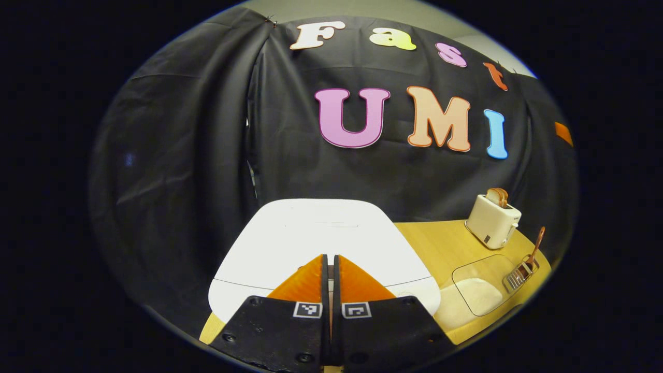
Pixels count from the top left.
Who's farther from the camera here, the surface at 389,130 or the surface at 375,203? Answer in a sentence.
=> The surface at 375,203 is farther.
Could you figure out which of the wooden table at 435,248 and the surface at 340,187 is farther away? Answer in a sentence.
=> The surface at 340,187 is farther.
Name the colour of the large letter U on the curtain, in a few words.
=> Purple or pinkish purple
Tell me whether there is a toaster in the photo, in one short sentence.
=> Yes, there is a toaster in the photo.
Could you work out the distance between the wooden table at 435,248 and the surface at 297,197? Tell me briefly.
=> Close to 550 mm.
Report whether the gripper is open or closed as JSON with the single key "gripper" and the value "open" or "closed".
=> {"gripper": "closed"}
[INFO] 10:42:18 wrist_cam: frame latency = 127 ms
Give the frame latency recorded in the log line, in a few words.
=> 127 ms
